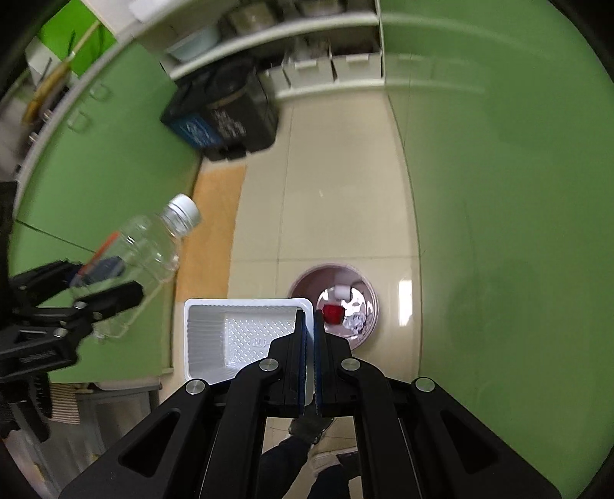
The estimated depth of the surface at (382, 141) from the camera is 809 millimeters.
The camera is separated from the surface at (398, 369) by 614 millimeters.
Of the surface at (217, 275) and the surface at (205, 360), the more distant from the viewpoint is the surface at (217, 275).
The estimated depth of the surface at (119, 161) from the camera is 561 millimeters.
